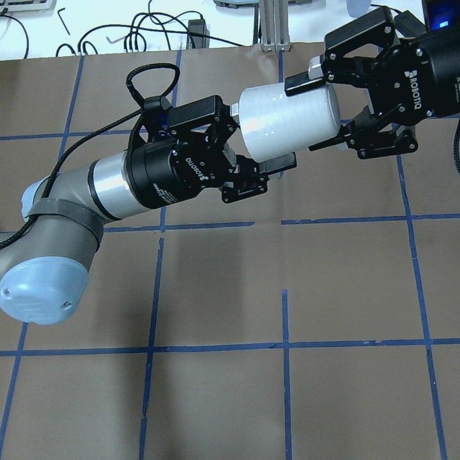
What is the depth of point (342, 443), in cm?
71.4
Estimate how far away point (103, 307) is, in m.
0.83
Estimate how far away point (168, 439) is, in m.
0.73
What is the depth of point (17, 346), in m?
0.81
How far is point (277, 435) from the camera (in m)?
0.72
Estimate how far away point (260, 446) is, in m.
0.72
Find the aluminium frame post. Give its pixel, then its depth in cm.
(274, 14), 97.4 cm
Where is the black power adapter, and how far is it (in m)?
(199, 26), 1.209 m
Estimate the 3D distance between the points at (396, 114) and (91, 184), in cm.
33.8
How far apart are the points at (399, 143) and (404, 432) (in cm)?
50.4
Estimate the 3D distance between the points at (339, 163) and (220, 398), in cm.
51.5
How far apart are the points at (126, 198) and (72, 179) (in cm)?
7.2
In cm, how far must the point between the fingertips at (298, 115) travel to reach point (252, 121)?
5.0
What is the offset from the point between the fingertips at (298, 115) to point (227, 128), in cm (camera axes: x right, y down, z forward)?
-7.1, 0.9, 1.6
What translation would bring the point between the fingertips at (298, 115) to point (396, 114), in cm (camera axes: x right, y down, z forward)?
8.8, 0.7, -3.1
